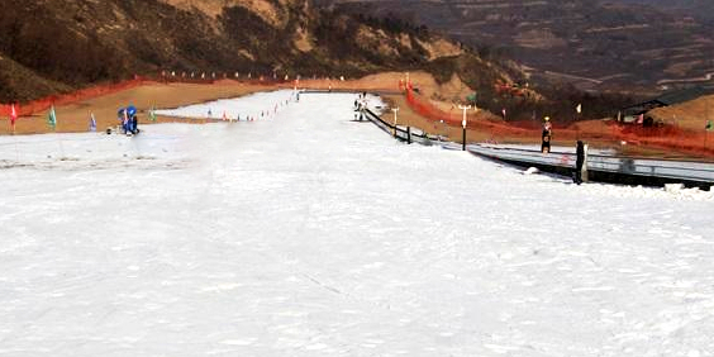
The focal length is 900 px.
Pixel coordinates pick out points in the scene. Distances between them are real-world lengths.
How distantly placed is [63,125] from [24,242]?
30.7 metres

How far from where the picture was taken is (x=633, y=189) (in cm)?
2306

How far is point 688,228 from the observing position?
16.7 metres

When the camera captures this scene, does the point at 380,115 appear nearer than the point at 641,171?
No

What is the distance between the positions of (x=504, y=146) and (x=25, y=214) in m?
28.1

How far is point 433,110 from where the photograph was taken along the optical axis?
69.2 m

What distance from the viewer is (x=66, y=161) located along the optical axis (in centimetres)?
2803

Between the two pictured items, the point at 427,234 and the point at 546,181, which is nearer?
the point at 427,234

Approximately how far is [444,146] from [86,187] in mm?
20033

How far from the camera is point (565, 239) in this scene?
15.3 metres

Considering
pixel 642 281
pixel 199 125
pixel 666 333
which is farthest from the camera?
pixel 199 125

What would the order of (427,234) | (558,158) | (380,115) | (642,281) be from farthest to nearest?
(380,115) > (558,158) > (427,234) > (642,281)

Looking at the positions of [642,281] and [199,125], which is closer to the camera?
[642,281]

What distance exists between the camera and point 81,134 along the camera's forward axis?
38.5m

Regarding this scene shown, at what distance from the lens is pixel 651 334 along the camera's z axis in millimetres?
9794

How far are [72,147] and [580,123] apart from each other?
43603mm

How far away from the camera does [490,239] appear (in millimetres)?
15352

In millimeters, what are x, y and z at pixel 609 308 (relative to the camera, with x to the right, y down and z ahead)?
(3017, 1551, 10884)

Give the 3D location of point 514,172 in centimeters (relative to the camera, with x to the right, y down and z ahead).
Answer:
(481, -17, 2769)

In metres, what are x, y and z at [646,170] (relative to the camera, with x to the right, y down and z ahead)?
(7.96, -0.23, 25.10)

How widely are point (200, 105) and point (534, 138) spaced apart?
2624cm

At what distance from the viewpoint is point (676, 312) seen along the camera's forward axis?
10.7m

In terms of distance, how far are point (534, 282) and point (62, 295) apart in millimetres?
6135
